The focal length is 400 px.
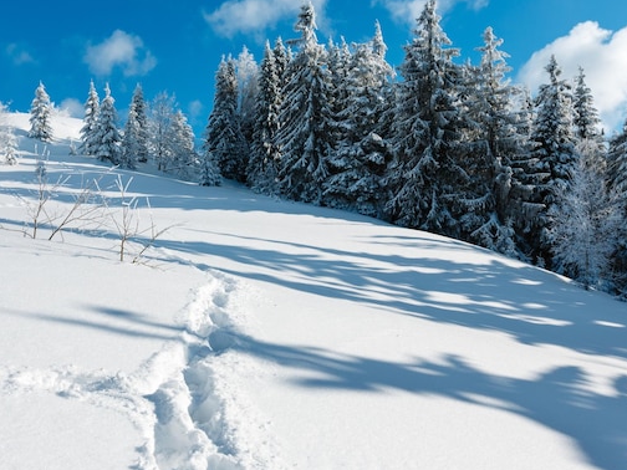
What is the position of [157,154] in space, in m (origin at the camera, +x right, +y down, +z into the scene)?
(-16.55, -8.49, 41.32)

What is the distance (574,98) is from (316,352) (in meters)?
27.8

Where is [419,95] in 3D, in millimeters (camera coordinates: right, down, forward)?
(4730, -6262, 18251)

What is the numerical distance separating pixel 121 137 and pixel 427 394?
3426 centimetres

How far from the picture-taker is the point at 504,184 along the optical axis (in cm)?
1667

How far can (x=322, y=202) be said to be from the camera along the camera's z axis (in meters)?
20.8

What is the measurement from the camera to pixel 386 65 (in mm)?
23756

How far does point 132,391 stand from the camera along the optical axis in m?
2.21

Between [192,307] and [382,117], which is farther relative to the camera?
[382,117]

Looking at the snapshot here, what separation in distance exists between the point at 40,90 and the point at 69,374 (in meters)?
44.5

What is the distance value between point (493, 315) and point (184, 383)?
4828 mm

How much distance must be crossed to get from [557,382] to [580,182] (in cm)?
1493

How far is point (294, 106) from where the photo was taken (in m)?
21.9

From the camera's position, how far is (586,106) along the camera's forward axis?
24228mm

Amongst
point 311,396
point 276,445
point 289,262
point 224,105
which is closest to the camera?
point 276,445

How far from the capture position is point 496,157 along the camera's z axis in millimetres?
17035

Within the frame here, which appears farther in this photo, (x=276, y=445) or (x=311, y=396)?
(x=311, y=396)

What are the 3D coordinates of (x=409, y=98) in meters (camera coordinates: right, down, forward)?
(4.27, -6.07, 18.16)

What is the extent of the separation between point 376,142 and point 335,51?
916 centimetres

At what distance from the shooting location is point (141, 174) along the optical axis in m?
22.7

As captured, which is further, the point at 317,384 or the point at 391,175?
the point at 391,175

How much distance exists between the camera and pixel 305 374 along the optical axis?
9.48 feet

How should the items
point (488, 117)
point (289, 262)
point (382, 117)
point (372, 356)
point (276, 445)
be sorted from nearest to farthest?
point (276, 445) < point (372, 356) < point (289, 262) < point (488, 117) < point (382, 117)
